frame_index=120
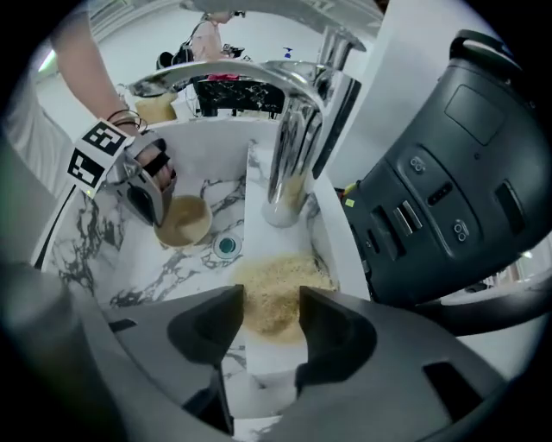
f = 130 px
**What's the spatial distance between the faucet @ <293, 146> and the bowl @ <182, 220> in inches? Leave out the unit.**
11.5

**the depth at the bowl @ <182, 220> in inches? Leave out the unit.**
10.6

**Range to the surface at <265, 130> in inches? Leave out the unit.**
9.7

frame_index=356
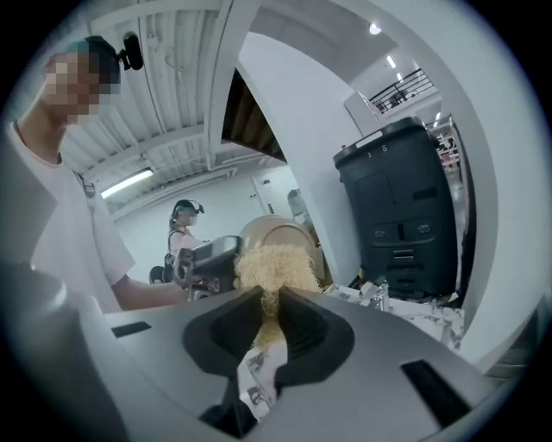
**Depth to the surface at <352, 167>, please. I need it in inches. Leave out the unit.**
23.1

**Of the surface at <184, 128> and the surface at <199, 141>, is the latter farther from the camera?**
Yes.

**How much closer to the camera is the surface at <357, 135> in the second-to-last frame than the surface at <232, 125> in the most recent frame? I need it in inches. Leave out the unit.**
50.2

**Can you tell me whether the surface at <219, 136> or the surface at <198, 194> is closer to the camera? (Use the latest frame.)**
surface at <219, 136>

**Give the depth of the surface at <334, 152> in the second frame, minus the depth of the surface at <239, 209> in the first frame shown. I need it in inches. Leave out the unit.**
24.5

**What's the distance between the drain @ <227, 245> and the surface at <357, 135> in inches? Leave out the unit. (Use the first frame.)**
26.8

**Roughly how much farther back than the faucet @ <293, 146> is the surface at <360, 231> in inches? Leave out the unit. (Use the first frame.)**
15.8

